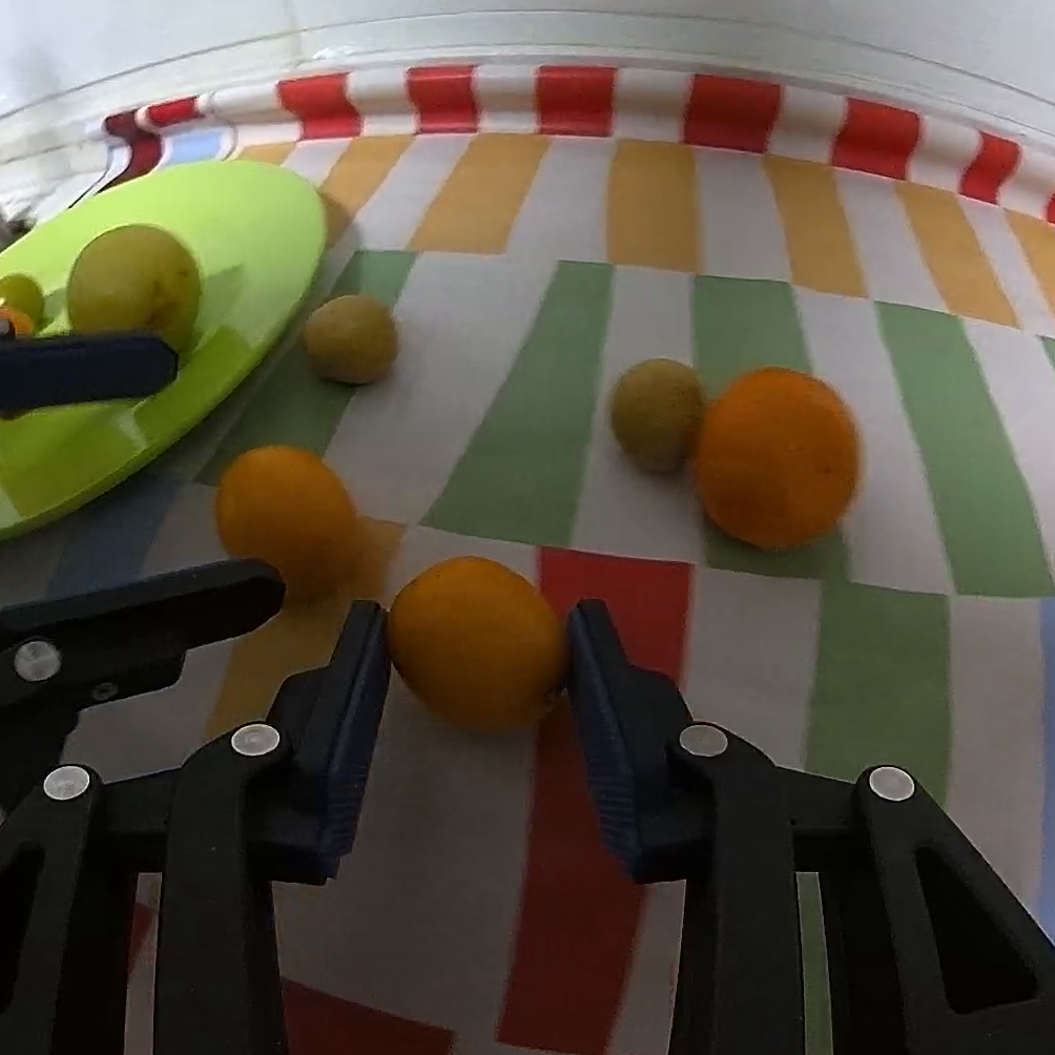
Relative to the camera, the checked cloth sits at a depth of 12.1 cm.
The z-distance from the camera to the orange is 10.4 cm.
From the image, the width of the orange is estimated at 3.4 cm.
